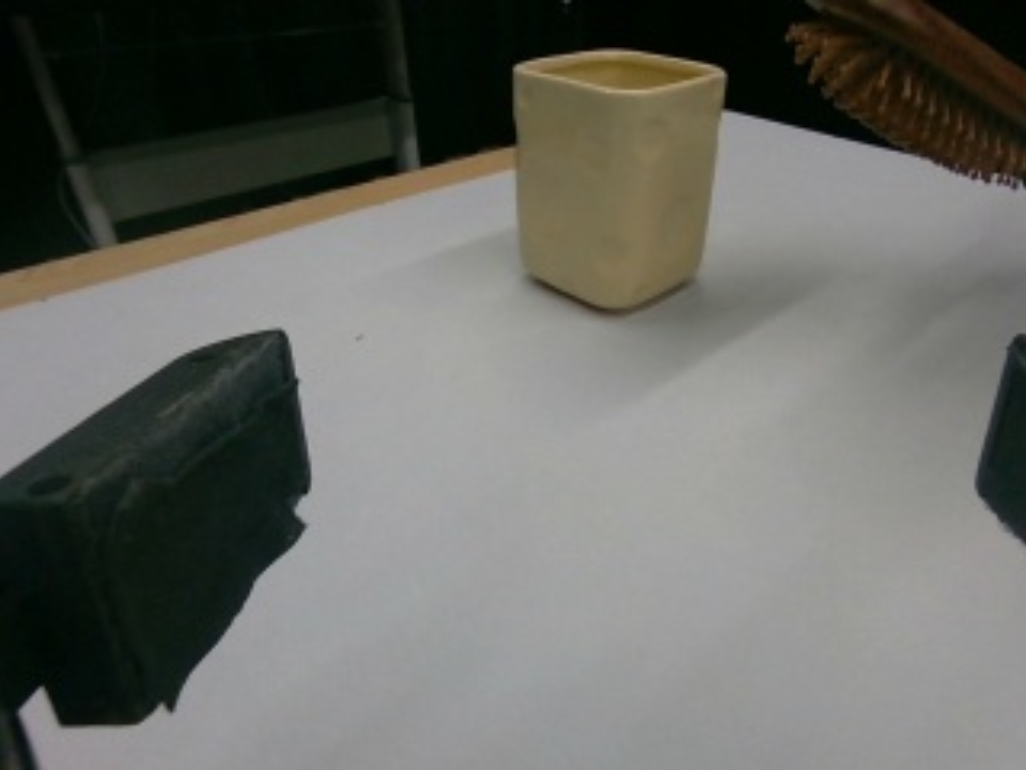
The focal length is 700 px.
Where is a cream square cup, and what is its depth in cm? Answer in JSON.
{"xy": [613, 107], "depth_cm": 29.2}
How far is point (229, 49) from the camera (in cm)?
168.4
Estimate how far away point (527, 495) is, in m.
0.247
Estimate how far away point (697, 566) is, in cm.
22.3
